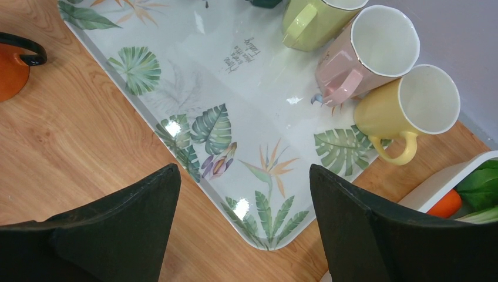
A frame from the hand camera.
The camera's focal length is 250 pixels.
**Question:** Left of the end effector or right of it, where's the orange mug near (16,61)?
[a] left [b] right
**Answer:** [a] left

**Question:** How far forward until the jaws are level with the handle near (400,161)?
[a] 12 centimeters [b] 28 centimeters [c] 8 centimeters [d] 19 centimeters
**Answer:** [c] 8 centimeters

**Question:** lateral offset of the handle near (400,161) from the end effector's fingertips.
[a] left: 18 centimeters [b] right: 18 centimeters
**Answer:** [b] right: 18 centimeters

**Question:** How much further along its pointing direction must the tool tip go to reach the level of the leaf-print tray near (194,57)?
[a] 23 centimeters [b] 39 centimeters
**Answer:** [a] 23 centimeters

